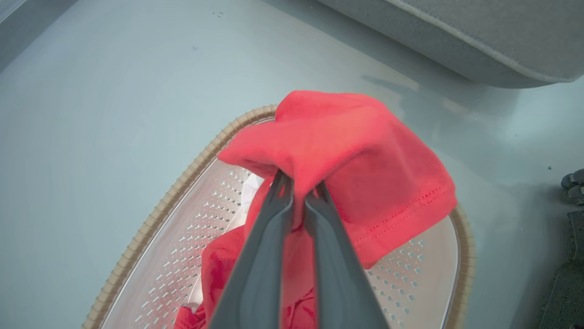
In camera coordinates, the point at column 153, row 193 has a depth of 30 centimetres.
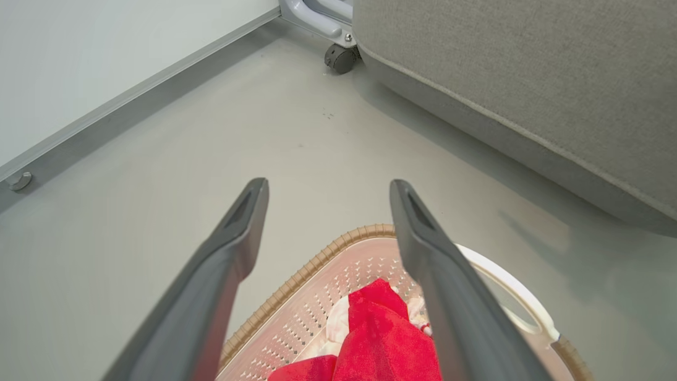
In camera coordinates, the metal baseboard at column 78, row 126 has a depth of 43 centimetres.
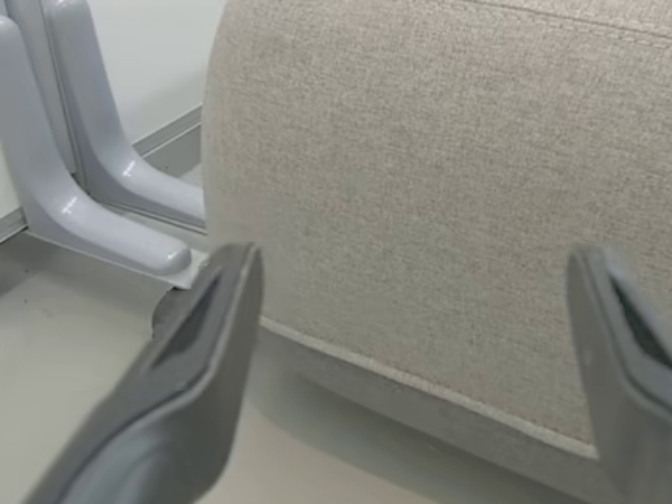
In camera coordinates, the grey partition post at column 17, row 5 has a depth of 57 centimetres.
